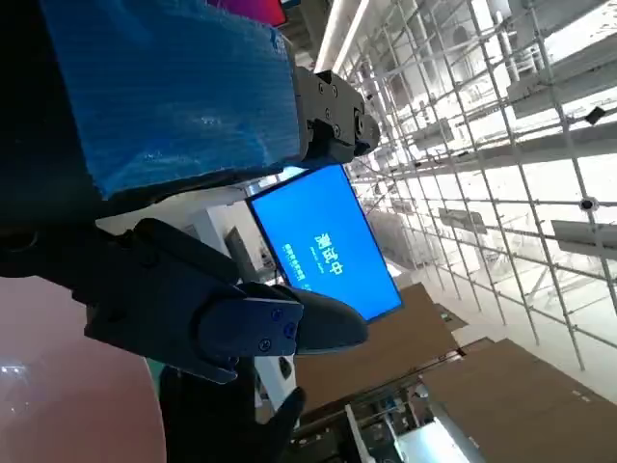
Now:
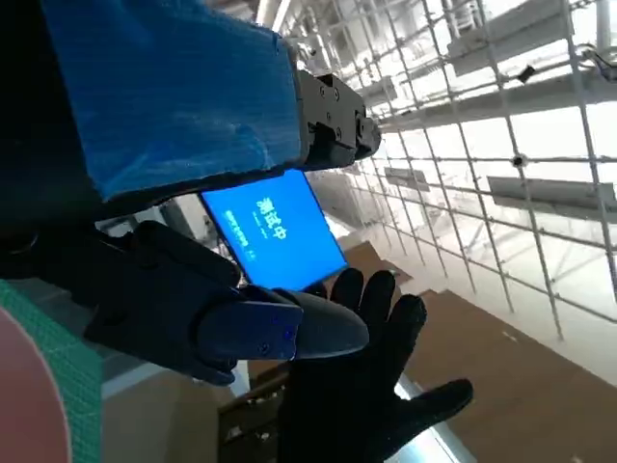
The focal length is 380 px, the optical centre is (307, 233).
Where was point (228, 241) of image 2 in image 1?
[285, 274]
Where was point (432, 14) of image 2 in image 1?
[491, 59]
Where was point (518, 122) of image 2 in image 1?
[586, 164]
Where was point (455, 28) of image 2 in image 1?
[515, 71]
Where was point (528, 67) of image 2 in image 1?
[597, 108]
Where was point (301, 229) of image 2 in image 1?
[358, 265]
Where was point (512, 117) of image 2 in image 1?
[579, 159]
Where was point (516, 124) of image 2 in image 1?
[583, 166]
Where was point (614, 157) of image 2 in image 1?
out of view
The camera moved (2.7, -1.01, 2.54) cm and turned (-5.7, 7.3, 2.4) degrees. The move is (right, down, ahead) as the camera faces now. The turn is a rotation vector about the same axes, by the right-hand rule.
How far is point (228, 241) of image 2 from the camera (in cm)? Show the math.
Same point in image 1: (285, 274)
Lens distortion: small
With the camera's turn undone = (285, 274) rotated by (5.7, -7.3, -2.4) degrees = (237, 238)
Shift in x = 237 - 228 = 9 px, too small to triangulate
Depth: about 122.7 cm
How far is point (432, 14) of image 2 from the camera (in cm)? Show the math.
Same point in image 1: (491, 59)
Lens distortion: small
With the camera's turn undone = (491, 59) rotated by (5.7, -7.3, -2.4) degrees = (434, 15)
Shift in x = 434 - 432 = 2 px, too small to triangulate
Depth: about 327.2 cm
